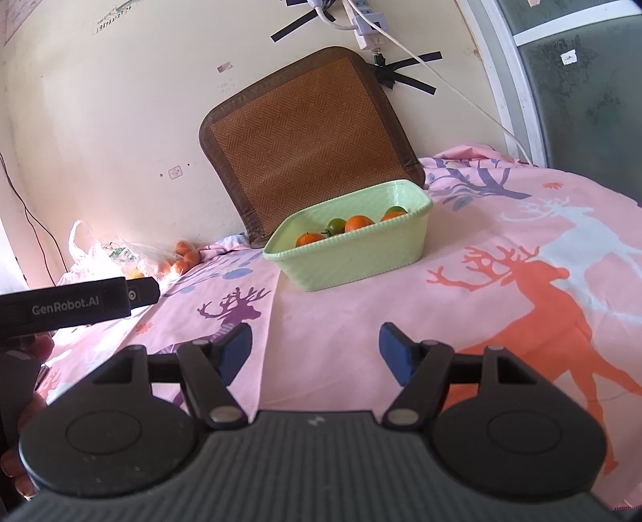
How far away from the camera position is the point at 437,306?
202 millimetres

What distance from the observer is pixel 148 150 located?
58.0 centimetres

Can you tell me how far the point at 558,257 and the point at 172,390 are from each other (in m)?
0.320

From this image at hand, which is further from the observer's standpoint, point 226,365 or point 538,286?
point 538,286

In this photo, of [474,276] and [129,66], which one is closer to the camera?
[474,276]

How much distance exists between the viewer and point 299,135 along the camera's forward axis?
55.0 centimetres

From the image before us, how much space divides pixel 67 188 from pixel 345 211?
768 mm

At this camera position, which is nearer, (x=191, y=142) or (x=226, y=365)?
(x=226, y=365)

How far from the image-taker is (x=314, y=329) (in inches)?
9.24

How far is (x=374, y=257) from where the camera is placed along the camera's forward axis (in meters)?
0.260

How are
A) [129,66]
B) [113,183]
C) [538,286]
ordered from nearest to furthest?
1. [538,286]
2. [129,66]
3. [113,183]

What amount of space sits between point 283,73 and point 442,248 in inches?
18.25

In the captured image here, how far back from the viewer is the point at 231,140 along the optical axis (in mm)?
560

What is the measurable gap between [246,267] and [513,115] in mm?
614

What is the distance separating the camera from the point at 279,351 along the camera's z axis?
0.728ft

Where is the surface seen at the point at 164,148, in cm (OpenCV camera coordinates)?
(-33.0, -24.3, 57.9)

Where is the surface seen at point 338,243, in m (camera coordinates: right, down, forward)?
(0.021, -0.012, 0.248)

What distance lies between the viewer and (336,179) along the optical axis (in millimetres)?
574

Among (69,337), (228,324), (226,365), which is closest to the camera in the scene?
(226,365)

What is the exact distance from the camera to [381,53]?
1.618ft

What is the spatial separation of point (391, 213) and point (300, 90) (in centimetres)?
36.2

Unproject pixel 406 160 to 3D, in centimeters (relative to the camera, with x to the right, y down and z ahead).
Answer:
(18.4, -19.1, 55.1)

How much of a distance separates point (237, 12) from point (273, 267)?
549mm
